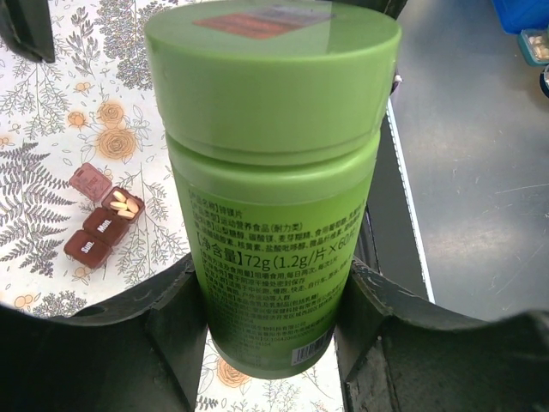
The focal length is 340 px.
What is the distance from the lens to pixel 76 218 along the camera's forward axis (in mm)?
366

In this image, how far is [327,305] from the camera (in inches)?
3.89

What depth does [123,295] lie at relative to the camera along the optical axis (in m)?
0.088

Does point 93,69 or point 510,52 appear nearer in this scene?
point 93,69

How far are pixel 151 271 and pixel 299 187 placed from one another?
1.118ft

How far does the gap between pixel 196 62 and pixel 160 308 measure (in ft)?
0.184

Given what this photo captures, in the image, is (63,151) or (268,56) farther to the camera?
(63,151)

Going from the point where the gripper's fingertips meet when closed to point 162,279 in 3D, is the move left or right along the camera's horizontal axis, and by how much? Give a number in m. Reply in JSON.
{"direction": "left", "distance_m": 0.032}

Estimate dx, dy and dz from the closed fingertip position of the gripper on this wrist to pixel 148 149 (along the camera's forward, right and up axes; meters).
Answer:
(0.254, -0.152, 0.091)

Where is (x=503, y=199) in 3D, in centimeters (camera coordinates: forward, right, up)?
(47.6, 32.8, 1.4)

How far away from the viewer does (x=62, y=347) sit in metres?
0.047

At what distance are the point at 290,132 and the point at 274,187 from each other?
1.2 centimetres

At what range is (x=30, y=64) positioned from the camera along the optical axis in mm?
404

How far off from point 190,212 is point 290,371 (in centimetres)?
7.2

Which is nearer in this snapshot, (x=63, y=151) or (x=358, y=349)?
(x=358, y=349)

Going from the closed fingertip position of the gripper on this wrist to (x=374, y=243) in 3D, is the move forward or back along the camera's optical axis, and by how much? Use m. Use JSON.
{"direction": "forward", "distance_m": 0.272}

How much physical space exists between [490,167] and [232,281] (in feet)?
1.720

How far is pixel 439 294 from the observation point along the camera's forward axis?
0.418 m

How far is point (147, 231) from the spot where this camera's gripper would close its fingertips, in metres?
0.268

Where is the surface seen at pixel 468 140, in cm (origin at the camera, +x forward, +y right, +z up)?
(49.5, 28.8, 10.3)

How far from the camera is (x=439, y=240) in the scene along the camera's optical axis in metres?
0.439

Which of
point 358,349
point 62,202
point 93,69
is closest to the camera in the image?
point 358,349

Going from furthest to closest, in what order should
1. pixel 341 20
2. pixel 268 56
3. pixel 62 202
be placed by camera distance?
pixel 62 202, pixel 341 20, pixel 268 56

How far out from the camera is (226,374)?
1.150ft

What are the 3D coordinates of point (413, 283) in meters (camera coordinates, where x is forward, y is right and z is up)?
(0.414, 0.172, -0.093)

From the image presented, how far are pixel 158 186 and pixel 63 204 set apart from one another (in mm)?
102

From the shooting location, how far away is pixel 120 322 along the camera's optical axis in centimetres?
6.2
